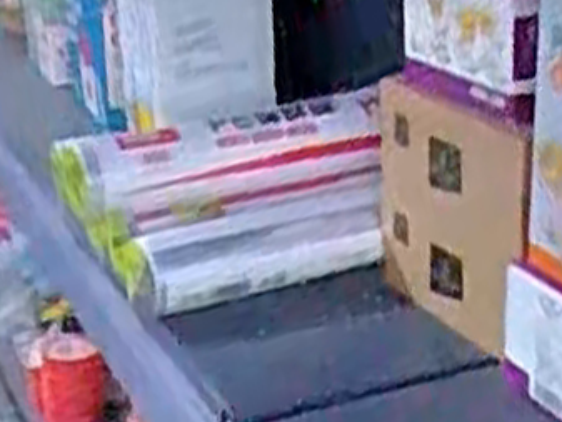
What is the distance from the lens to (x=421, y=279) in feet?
2.997

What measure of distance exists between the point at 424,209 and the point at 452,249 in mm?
34

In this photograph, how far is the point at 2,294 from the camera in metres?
2.009

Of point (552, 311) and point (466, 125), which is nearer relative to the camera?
point (552, 311)

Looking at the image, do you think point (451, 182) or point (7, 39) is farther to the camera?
point (7, 39)

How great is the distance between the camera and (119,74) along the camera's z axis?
1.547m

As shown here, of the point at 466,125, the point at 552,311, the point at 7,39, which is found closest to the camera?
the point at 552,311

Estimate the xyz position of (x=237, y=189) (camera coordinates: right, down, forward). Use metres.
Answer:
(-0.031, -0.016, 0.971)

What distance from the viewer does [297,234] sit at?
96.9 centimetres

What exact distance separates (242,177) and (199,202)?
3.6 cm

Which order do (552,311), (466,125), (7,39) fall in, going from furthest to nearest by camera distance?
(7,39) > (466,125) > (552,311)

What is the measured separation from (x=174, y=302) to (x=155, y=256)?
47mm

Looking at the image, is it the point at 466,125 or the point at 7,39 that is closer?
the point at 466,125

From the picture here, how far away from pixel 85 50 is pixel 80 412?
410 mm

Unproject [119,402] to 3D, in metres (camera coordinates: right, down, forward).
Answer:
(-0.170, 0.202, 1.402)

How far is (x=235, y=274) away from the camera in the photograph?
94.9cm

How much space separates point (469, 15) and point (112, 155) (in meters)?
0.271

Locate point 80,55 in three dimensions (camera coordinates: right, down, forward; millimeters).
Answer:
(-228, -176, 1545)

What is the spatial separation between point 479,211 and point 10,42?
109.3 centimetres

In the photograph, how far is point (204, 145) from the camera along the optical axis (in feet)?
3.102

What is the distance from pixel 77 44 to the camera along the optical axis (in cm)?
151.7

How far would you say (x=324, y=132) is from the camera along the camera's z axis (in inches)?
39.68

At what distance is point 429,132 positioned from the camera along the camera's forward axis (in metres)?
0.879
